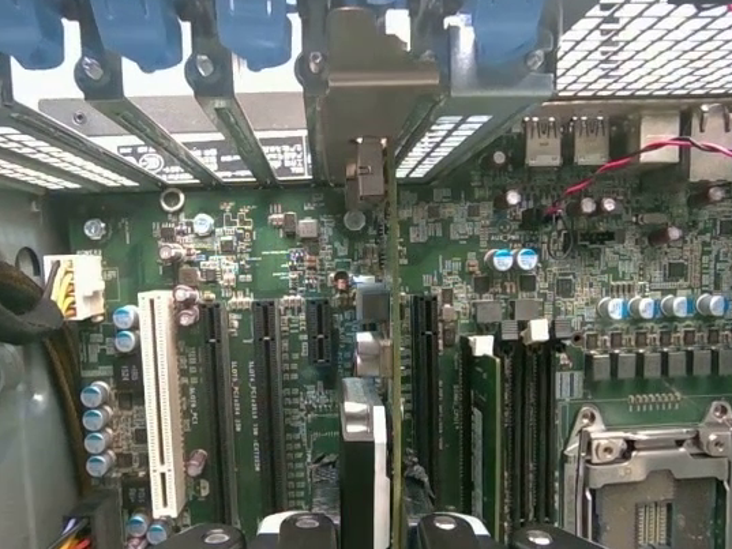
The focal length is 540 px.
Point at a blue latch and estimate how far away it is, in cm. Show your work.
Pixel: (149, 23)
Edges: (100, 32), (174, 13)
Span in pixels = sqrt((174 - 100)^2 + (32 - 13)^2) = 76 px
True span: about 1.2 cm
Depth = focal length * true span / span in pixels = 540 * 1.2 / 76 = 8.5 cm
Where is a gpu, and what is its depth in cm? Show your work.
Pixel: (364, 452)
Edges: (340, 502), (390, 502)
Span in pixels = 390 - 340 = 50 px
True span: about 1.2 cm
Depth = focal length * true span / span in pixels = 540 * 1.2 / 50 = 13.0 cm
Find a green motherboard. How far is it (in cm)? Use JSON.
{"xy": [246, 234], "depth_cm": 20.9}
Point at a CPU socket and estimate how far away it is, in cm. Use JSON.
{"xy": [653, 493], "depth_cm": 22.0}
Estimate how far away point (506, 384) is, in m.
0.215
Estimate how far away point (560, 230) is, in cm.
21.1
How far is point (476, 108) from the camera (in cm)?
10.9
